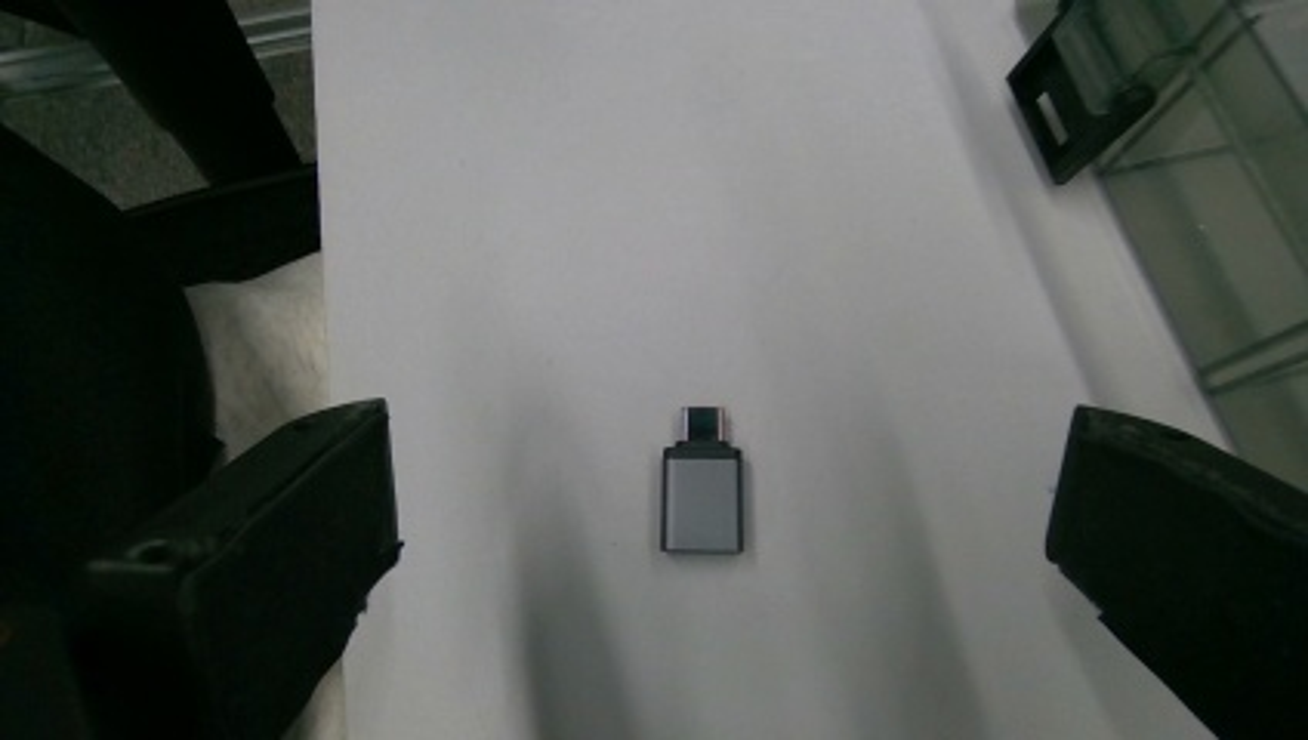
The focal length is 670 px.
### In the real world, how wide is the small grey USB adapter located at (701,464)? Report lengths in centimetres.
About 1.4 cm.

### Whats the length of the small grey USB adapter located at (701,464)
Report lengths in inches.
Probably 1.0 in.

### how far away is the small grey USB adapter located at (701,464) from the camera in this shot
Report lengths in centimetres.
Approximately 12.1 cm.

